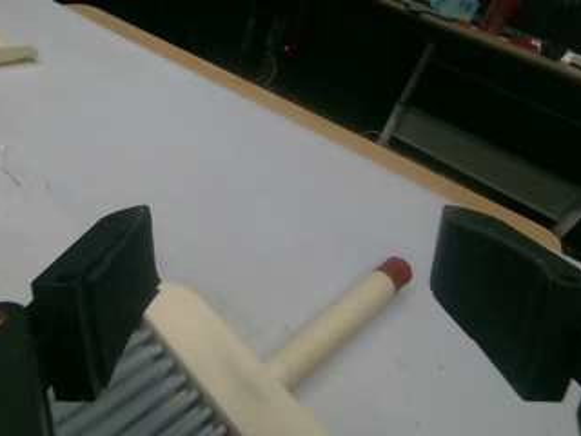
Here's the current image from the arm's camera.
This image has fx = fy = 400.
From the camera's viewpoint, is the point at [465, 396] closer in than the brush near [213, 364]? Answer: No.
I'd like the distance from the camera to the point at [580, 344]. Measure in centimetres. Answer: About 6.9 centimeters.
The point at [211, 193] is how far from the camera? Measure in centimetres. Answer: About 31.8 centimeters.
